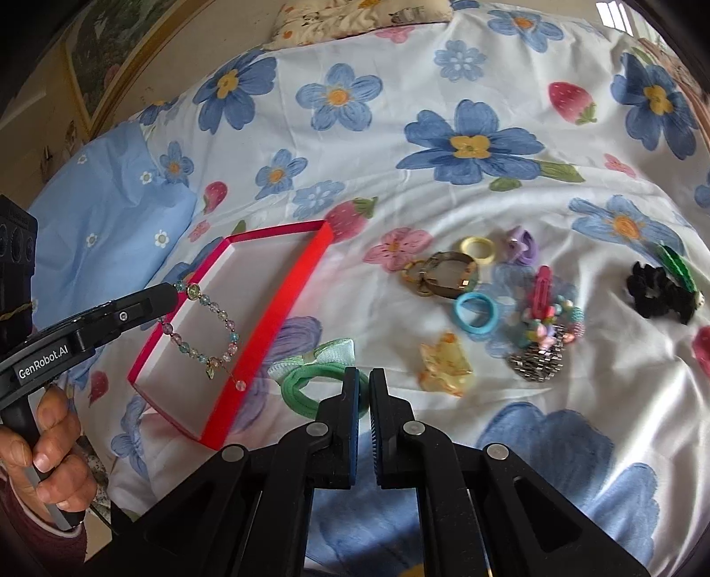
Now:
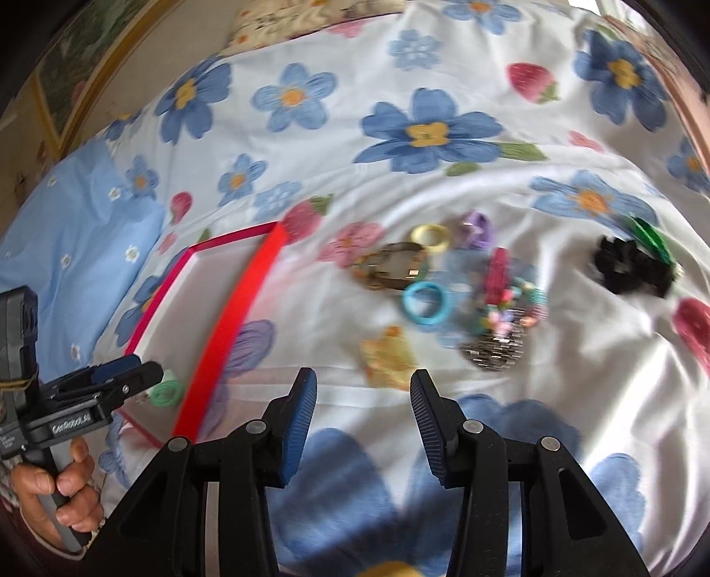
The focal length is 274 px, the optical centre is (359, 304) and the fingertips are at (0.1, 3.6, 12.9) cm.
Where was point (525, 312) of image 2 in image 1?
[565, 329]
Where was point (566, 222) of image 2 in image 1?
[603, 245]
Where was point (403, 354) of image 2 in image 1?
[460, 360]
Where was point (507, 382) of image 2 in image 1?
[548, 393]
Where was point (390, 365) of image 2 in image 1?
[446, 370]
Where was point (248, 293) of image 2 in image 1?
[293, 289]
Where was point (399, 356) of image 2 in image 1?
[455, 361]
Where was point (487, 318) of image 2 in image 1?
[534, 331]
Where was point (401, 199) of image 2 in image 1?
[447, 209]
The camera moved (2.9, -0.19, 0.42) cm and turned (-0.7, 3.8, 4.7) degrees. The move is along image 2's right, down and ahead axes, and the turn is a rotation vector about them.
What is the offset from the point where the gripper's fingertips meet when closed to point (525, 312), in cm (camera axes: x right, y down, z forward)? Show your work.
Match in image 1: (565, 329)
Lens distortion: too large to triangulate
Depth by eye ≈ 17.4 cm
Right of the camera ≈ 12.1 cm
Down from the camera ≈ 0.6 cm
Offset = (right, down, depth) - fingertips = (12.1, 0.6, 17.4) - (0.1, 3.6, 12.9) = (12.0, -3.0, 4.5) cm
Between the fingers? no
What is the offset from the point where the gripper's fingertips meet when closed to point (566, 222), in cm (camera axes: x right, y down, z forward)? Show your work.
Match in image 1: (603, 245)
Lens distortion: too large to triangulate
Depth by eye ≈ 20.1 cm
Right of the camera ≈ 20.1 cm
Down from the camera ≈ -8.0 cm
Offset = (right, down, depth) - fingertips = (20.1, -8.0, 20.1) - (0.1, 3.6, 12.9) = (20.0, -11.6, 7.2) cm
Between the fingers? no
